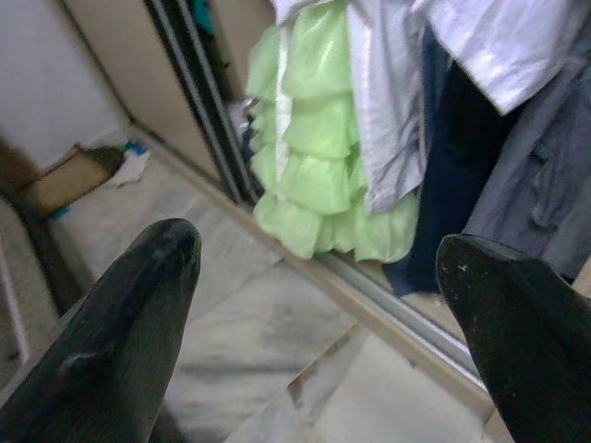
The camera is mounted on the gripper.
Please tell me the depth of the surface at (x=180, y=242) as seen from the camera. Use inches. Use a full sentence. In camera coordinates, the surface at (x=180, y=242) has a depth of 3.3 inches.
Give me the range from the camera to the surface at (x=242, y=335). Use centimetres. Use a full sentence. The camera is separated from the surface at (x=242, y=335) by 85.4 centimetres.
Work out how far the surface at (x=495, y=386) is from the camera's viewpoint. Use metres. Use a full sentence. In camera coordinates, the surface at (x=495, y=386) has a depth of 0.078 metres.
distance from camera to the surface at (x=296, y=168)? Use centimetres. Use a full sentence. From where the picture was taken, the surface at (x=296, y=168) is about 61.4 centimetres away.
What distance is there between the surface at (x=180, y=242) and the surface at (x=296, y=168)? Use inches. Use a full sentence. The vector from the surface at (x=180, y=242) to the surface at (x=296, y=168) has a length of 21.2 inches.
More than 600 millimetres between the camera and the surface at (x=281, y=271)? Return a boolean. True
